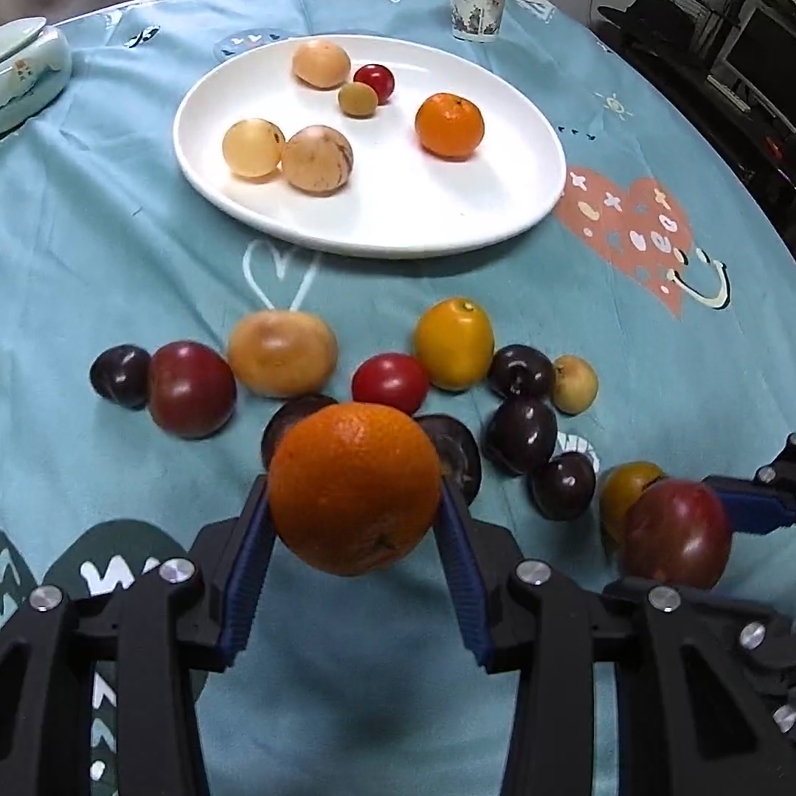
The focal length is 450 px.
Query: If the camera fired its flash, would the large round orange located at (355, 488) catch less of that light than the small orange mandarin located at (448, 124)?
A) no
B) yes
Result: A) no
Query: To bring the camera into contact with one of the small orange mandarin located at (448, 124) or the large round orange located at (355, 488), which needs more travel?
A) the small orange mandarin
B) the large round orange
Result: A) the small orange mandarin
